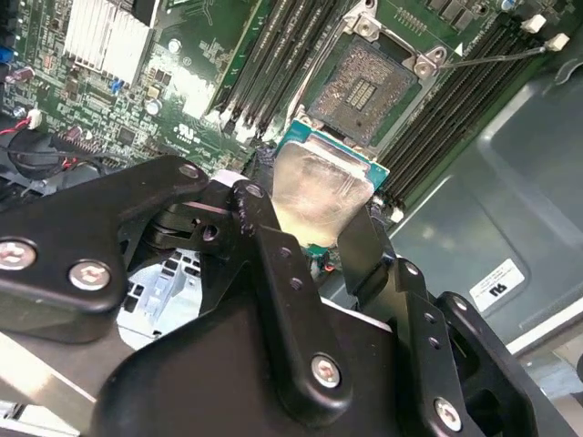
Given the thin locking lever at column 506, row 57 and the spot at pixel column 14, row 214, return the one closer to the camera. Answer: The spot at pixel column 14, row 214.
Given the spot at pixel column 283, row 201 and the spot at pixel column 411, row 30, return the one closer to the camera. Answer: The spot at pixel column 283, row 201.
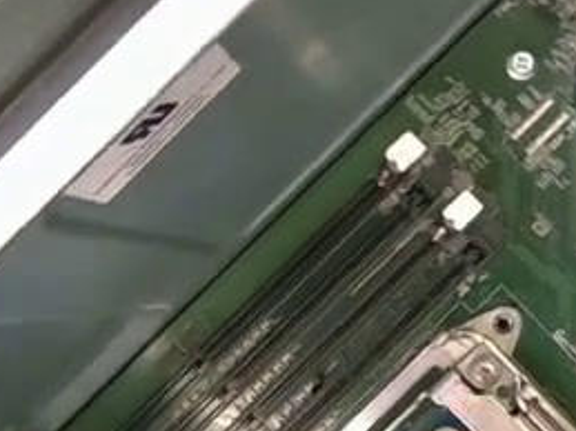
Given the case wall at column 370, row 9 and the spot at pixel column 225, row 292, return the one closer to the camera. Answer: The case wall at column 370, row 9.
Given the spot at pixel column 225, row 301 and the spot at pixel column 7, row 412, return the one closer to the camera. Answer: The spot at pixel column 7, row 412.
